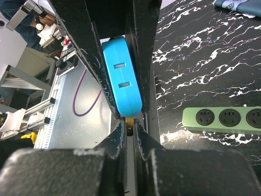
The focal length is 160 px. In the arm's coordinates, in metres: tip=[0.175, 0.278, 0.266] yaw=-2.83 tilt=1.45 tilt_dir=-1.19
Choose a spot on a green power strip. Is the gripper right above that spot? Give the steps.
Green power strip: at (222, 118)
Going straight down, the gripper lands at: (130, 120)
Offset right in the picture ≈ 0.075 m
Offset up in the picture ≈ 0.069 m
Picture right, in the arm's axes = (cos(yaw), sin(yaw)) = (cos(-2.83), sin(-2.83)) = (-0.952, -0.307)
Picture up, in the arm's axes = (-sin(yaw), cos(yaw)) = (0.307, -0.952)
Move = offset right × picture right + offset up × picture up = 0.075 × (-0.952, -0.307) + 0.069 × (0.307, -0.952) = (-0.050, -0.089) m
Goal = tip + move = (0.175, 0.278) + (-0.050, -0.089) = (0.125, 0.189) m
Length of the move = √((-0.050)² + (-0.089)²) = 0.102 m
Lined up (within 0.02 m)? 0.102 ≥ 0.02, so no
